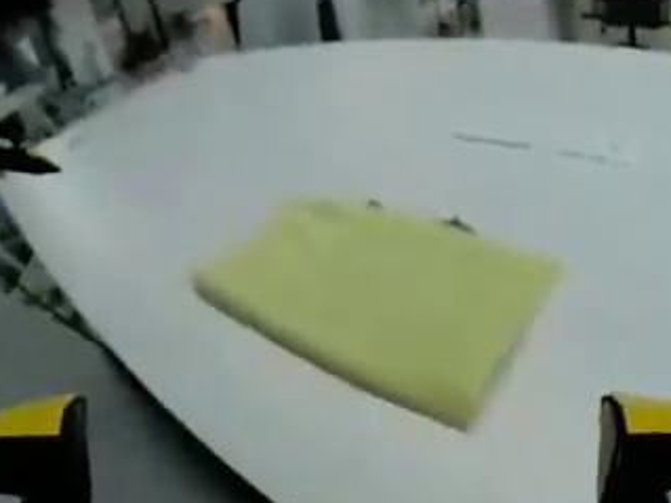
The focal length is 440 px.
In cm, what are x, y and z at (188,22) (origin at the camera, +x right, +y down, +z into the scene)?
(-233.0, -352.9, 604.6)

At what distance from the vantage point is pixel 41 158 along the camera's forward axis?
42.8cm

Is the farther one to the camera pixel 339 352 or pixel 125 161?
pixel 125 161

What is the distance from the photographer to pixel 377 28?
2.980 metres

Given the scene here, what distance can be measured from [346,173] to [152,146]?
0.627 metres

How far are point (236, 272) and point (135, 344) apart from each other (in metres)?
0.151

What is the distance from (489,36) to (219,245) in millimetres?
2373

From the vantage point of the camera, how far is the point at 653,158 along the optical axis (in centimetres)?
51.1

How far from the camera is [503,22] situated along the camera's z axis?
2.190 meters

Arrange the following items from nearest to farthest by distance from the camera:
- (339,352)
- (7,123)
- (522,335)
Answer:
(522,335) < (339,352) < (7,123)

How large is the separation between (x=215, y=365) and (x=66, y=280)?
377 mm

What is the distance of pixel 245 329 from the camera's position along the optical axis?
1.533 ft

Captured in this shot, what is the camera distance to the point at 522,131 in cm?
65.5

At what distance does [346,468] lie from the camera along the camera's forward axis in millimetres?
318

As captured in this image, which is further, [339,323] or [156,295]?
[156,295]

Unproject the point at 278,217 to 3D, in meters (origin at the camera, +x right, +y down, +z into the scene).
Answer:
(-0.077, -0.045, 0.602)

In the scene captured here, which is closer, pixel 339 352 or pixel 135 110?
pixel 339 352

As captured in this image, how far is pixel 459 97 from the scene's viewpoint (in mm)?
822

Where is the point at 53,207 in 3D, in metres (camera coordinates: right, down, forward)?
(-0.677, -0.090, 0.918)

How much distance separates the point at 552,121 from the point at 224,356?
617 millimetres

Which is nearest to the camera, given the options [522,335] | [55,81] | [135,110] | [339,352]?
[522,335]

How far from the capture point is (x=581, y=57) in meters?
0.867

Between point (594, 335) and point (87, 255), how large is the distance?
2.414 feet
